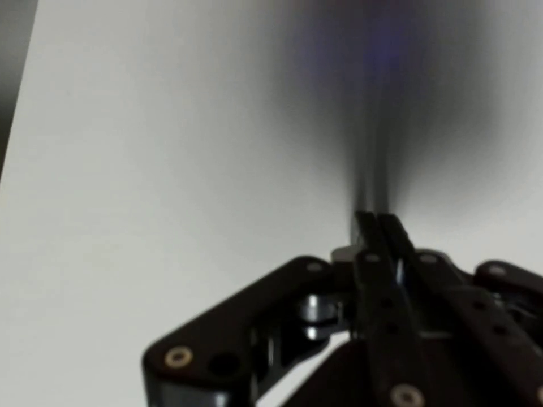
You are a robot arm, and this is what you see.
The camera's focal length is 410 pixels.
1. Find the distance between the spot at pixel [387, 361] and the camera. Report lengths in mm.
75
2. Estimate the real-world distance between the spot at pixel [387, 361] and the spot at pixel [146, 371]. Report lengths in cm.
5
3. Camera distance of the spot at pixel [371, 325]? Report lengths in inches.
3
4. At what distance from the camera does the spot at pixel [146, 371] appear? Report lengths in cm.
8
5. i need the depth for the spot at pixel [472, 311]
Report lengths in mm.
92
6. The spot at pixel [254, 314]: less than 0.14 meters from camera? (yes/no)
Yes.
